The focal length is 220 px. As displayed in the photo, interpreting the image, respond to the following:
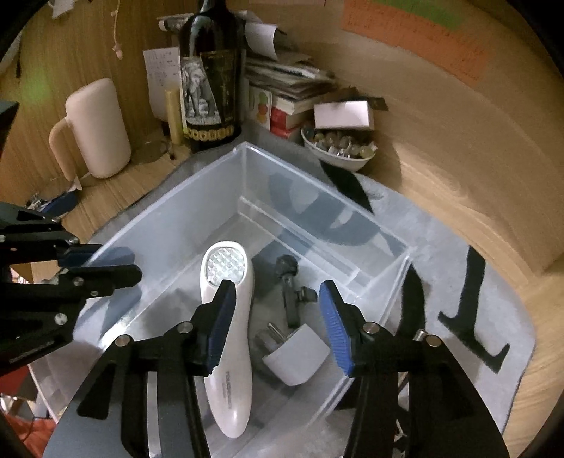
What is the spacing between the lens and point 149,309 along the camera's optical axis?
159 mm

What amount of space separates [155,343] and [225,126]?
0.800 ft

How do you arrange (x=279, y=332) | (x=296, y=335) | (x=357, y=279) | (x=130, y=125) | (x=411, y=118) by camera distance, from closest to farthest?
(x=296, y=335) < (x=279, y=332) < (x=357, y=279) < (x=411, y=118) < (x=130, y=125)

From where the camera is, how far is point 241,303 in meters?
0.143

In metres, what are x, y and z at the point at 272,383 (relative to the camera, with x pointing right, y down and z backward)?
(-0.003, 0.115, -0.139)

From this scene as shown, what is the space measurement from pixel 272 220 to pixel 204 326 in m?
0.147

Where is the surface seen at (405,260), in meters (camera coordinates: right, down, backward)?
(0.087, 0.018, -0.128)

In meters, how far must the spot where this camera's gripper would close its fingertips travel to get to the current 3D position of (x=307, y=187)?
0.082

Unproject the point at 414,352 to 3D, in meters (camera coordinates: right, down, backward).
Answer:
(0.052, 0.045, -0.061)

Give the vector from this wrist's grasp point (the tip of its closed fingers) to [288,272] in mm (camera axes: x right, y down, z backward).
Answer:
(9, -5, -45)

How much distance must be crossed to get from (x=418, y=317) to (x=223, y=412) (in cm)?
19.8

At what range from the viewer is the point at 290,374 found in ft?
0.377

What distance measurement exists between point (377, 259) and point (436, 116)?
237 millimetres

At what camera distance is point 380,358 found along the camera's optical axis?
0.061 m

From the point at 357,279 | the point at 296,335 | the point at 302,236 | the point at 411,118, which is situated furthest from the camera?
the point at 411,118

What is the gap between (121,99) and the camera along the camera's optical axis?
241mm

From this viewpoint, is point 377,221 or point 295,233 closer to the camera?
point 377,221

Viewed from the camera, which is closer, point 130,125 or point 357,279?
point 357,279

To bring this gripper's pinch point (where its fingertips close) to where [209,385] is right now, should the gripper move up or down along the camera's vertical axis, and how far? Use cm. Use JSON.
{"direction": "down", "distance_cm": 6.4}

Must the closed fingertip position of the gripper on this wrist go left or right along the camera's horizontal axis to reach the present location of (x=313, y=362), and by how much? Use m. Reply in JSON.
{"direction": "right", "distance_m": 0.022}

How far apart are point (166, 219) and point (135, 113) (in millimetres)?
300

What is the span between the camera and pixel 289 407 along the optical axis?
12.7cm

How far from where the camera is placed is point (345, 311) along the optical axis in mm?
89

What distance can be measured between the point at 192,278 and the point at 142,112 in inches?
13.12

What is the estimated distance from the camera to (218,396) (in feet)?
0.360

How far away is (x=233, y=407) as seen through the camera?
0.108 m

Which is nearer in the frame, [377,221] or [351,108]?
[377,221]
